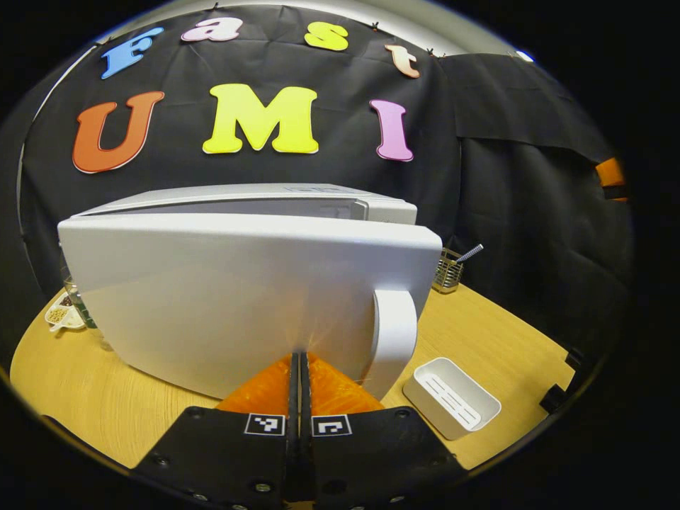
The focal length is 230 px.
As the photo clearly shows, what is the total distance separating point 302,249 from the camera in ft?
0.375

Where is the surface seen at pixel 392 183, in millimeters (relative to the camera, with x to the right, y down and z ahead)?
(188, -280, 744)

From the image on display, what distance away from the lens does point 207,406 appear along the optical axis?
173 millimetres

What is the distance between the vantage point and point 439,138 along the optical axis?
770mm

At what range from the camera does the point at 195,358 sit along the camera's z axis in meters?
0.142

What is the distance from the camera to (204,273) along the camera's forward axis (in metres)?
0.113

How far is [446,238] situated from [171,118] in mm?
1123

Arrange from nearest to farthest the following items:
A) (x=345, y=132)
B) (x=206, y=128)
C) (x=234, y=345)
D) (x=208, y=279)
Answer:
(x=208, y=279) → (x=234, y=345) → (x=206, y=128) → (x=345, y=132)

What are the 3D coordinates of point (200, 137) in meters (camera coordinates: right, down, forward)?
(-0.354, -0.362, 0.440)

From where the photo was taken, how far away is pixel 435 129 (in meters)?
0.753

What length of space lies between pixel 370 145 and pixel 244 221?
0.706 meters

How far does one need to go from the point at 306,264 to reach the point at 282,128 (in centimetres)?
61.9

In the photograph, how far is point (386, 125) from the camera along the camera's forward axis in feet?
2.211

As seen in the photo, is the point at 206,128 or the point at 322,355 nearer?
the point at 322,355

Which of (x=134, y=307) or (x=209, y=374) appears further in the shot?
(x=209, y=374)

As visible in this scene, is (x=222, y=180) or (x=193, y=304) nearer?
(x=193, y=304)

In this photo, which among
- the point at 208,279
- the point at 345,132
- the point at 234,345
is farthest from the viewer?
the point at 345,132

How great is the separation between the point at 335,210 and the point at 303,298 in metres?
0.133

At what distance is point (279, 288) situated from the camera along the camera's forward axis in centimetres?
12.1

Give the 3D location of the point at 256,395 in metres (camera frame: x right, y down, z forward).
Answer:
(-0.037, 0.077, 0.083)

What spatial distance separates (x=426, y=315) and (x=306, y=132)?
635 mm

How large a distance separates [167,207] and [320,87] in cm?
70.6

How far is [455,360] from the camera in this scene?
0.305 meters
